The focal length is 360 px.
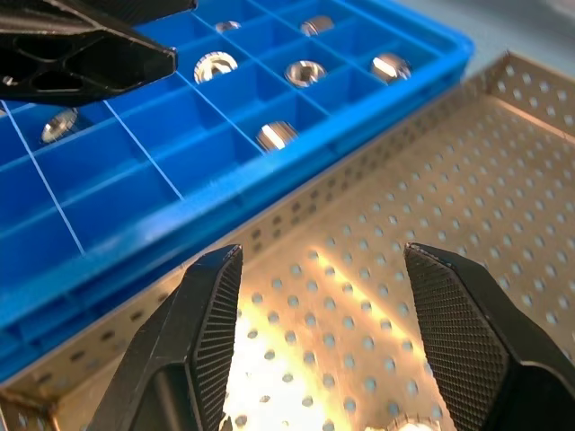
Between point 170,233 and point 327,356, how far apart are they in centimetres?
11.0

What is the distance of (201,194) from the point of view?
19.1 centimetres

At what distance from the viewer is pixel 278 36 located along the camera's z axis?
344 mm

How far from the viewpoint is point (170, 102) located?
10.63 inches

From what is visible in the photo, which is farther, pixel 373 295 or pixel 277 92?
pixel 277 92

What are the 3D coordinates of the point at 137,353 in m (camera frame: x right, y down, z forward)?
(-0.025, 0.024, 0.062)

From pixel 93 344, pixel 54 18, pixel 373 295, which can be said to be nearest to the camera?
pixel 54 18

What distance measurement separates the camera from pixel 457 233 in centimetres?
24.8

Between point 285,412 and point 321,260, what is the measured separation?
9.2 cm

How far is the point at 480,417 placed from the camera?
6.4cm

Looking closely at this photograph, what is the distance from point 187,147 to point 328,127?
95 mm

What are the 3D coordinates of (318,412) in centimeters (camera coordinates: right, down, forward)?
(1.9, 10.3, 18.3)

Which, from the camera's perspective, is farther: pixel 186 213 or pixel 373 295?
pixel 373 295

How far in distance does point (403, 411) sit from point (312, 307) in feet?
0.237

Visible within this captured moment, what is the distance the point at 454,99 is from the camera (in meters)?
0.292

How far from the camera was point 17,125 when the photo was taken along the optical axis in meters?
0.255

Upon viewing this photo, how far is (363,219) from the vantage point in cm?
25.4

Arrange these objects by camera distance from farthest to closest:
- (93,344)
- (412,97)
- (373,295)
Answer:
(412,97) > (373,295) > (93,344)

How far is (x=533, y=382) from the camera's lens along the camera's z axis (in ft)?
0.186

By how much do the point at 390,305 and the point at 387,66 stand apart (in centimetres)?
20.5

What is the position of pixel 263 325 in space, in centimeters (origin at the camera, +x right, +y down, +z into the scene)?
(-1.1, 6.5, 20.8)

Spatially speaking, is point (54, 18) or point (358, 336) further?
point (358, 336)

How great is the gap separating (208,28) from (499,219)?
0.966ft
